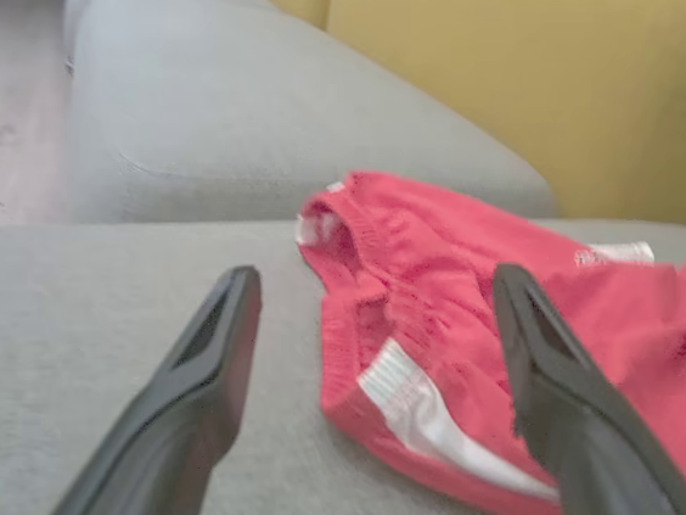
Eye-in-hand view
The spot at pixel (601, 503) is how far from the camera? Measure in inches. ~2.6 in
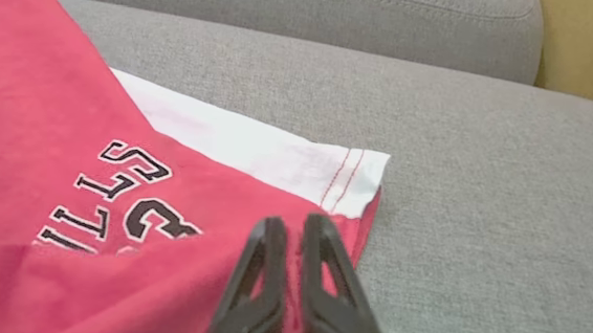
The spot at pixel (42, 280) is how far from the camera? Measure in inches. ~4.3 in
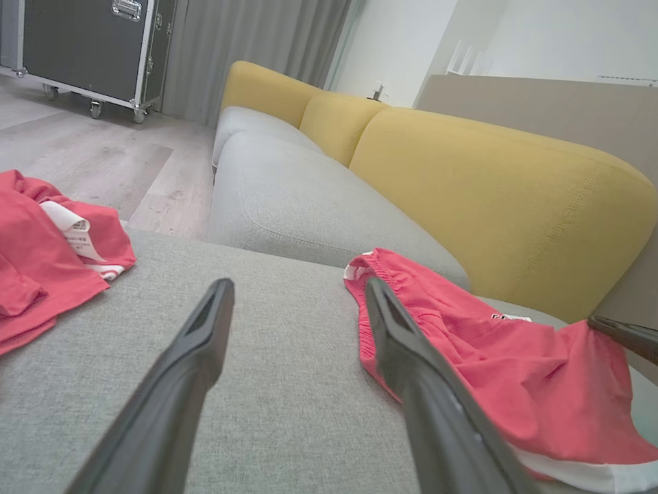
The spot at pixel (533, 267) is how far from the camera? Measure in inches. ~29.5 in
